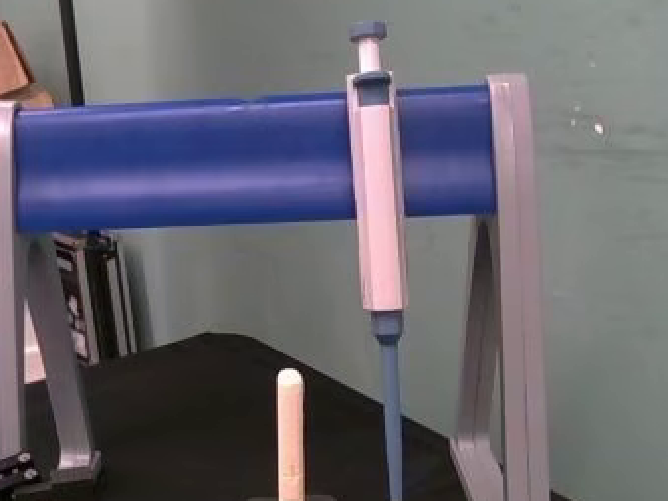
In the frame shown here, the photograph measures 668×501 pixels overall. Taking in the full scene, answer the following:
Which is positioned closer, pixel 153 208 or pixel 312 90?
pixel 153 208

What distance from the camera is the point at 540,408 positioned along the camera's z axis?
0.415 m

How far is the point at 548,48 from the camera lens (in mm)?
782

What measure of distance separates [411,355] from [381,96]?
0.688 meters

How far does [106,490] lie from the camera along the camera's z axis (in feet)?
1.756

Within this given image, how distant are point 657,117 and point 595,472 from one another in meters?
0.376

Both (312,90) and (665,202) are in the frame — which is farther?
(312,90)

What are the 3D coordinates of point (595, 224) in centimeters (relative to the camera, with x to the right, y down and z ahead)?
(25.0, -2.5, 78.8)

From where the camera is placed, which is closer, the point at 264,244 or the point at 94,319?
the point at 264,244

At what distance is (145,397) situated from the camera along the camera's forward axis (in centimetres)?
67.5

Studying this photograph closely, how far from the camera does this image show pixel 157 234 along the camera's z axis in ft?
5.162

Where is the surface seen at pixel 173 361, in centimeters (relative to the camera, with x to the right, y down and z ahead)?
(-15.6, 10.7, 74.4)

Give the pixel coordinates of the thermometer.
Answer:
(290, 452)

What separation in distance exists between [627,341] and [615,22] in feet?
0.988

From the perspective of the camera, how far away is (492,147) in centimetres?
41.9

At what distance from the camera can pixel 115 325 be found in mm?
1648

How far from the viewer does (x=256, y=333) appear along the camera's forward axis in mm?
1346

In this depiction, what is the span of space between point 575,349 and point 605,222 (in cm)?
14.2
